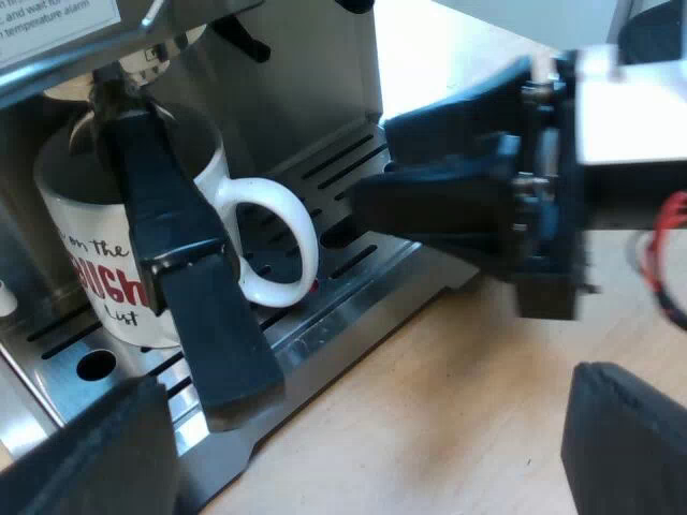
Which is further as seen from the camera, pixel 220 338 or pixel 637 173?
pixel 637 173

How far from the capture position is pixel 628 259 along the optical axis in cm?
45.1

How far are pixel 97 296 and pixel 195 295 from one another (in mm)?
160

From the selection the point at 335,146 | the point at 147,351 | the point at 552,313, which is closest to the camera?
the point at 552,313

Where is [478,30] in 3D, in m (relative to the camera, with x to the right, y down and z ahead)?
(0.131, -0.253, 0.680)

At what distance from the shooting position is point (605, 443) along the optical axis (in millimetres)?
104

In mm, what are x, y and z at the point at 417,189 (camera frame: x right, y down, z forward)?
(24, -32, 245)

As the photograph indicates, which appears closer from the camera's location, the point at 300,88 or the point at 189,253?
the point at 189,253

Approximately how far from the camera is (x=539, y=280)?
20.2 cm

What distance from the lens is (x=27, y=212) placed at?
0.312 meters

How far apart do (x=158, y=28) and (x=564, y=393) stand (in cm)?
29.1

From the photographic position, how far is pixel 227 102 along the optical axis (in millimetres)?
370

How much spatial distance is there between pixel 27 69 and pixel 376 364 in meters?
0.261

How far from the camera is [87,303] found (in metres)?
0.352

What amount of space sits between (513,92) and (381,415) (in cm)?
19.0

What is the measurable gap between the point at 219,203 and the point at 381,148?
0.182 meters

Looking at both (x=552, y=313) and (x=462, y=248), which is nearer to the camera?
(x=552, y=313)

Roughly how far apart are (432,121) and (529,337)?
0.602 ft

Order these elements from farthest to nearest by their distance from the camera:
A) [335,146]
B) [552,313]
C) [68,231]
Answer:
1. [335,146]
2. [68,231]
3. [552,313]

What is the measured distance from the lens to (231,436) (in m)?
0.312

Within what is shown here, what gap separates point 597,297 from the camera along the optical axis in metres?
0.427

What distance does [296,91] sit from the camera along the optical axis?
405 millimetres

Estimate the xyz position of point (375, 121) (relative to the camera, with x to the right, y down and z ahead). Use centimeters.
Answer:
(1.7, -11.0, 47.0)
